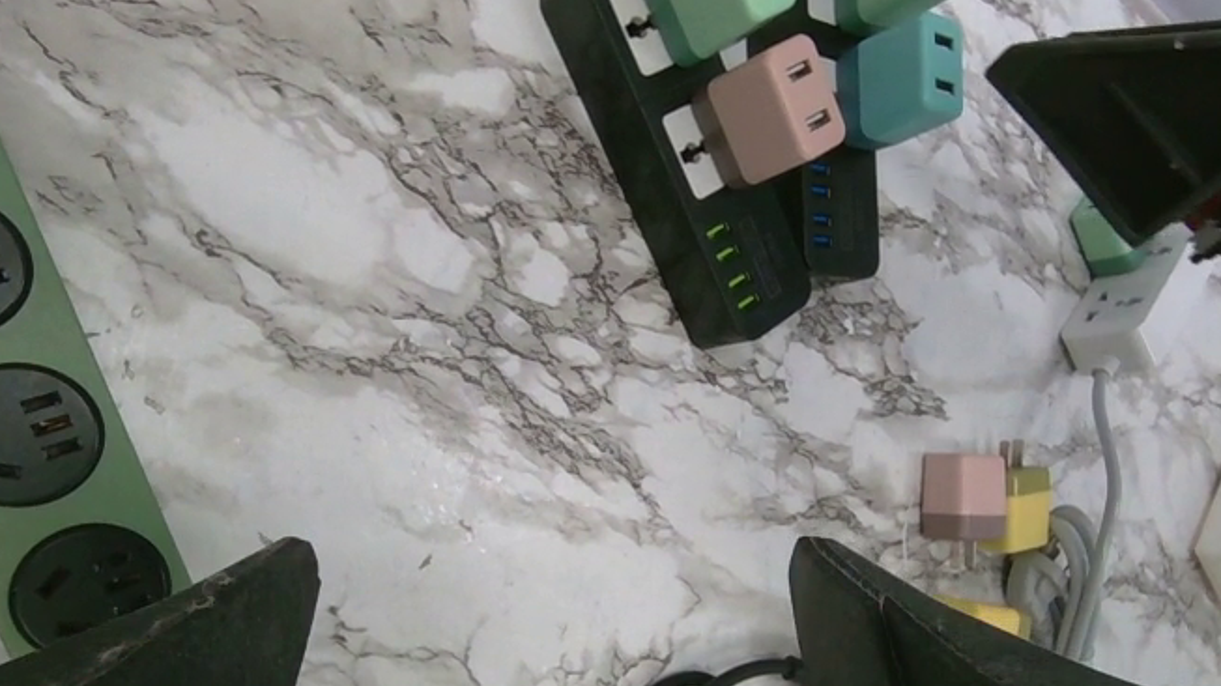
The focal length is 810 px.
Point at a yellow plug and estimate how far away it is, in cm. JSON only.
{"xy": [1027, 537], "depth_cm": 44.5}
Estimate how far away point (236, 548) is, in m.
0.260
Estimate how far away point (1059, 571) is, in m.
0.453
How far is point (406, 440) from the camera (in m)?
0.289
